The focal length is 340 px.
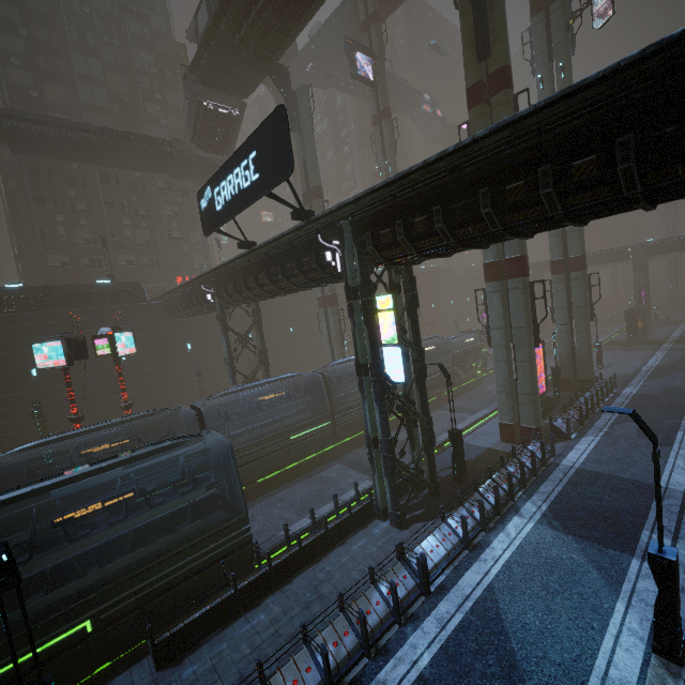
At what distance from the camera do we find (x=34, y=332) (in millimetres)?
26672

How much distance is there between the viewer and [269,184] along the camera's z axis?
1114 centimetres

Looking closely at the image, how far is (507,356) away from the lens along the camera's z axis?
1878 cm

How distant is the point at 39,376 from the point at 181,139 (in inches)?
991

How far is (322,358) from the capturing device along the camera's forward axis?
4478 cm

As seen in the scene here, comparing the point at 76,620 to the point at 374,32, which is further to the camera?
the point at 374,32

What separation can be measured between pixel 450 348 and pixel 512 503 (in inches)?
950

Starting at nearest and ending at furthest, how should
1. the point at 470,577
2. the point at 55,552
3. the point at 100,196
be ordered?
the point at 55,552 → the point at 470,577 → the point at 100,196

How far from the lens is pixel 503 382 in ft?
62.3

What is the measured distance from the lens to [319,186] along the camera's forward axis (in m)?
28.5

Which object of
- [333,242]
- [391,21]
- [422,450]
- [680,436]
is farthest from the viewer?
[391,21]

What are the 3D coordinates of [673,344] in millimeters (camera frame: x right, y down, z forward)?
(36300, 176, 37531)

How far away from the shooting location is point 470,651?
8.48 metres

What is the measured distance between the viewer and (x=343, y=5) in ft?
125

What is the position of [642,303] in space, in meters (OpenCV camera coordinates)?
(39.99, -5.20, 45.62)

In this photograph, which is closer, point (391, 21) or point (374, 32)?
point (374, 32)

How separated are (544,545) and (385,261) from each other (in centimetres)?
1100

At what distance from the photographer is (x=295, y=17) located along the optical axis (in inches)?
878

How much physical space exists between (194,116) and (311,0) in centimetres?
1549

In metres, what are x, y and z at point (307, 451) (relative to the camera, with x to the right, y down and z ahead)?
(-2.23, 6.97, 21.97)

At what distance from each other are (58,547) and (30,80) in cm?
4640

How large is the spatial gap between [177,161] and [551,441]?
40.5 meters
